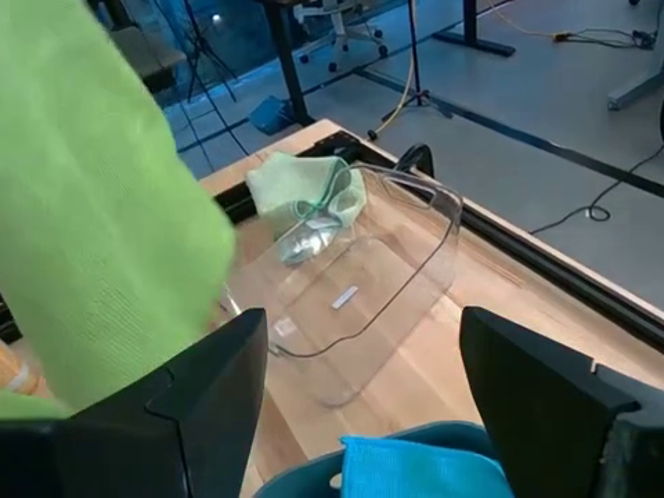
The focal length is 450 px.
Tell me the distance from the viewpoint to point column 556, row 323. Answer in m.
Point column 556, row 323 sits about 0.461 m away.

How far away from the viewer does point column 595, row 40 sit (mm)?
It's about 2841 mm away.

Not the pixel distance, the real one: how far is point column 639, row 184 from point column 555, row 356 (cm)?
Close to 212.2 cm.

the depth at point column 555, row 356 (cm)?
The depth is 7.8 cm.

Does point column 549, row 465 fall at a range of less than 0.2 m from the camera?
yes

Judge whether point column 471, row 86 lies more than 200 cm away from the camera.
yes

